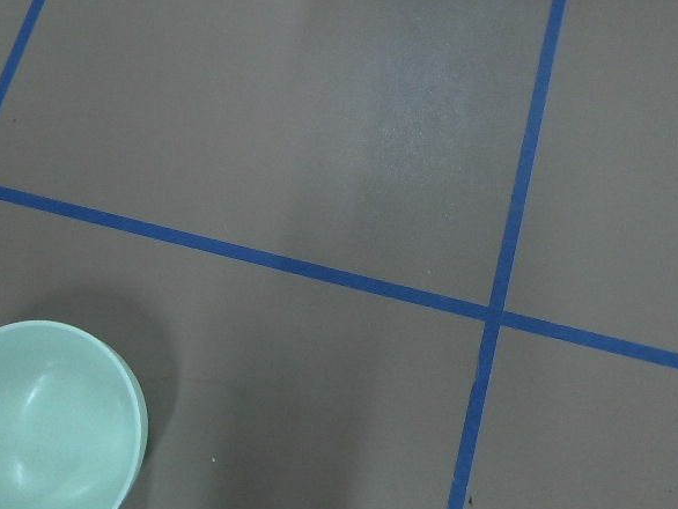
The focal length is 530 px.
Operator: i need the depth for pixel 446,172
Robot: 38.5 centimeters
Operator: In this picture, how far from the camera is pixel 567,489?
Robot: 34.6 centimeters
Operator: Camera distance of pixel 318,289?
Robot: 37.3 centimeters
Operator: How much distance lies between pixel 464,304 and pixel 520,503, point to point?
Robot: 13.1 centimeters
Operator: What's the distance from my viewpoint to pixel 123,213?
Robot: 38.6 centimeters
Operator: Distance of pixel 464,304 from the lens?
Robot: 36.9 centimeters
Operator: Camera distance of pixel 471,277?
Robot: 37.2 centimeters
